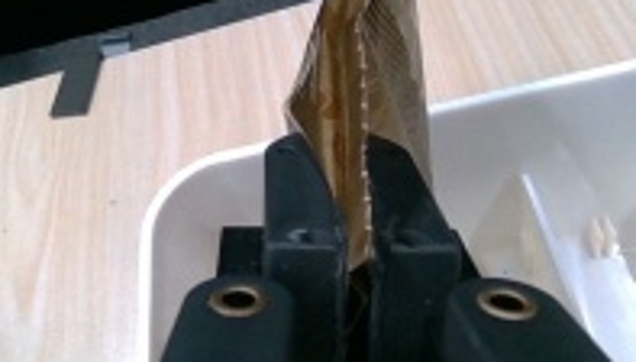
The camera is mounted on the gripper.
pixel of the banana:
Not in view.
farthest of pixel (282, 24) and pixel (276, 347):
Pixel (282, 24).
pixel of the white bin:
(615, 92)
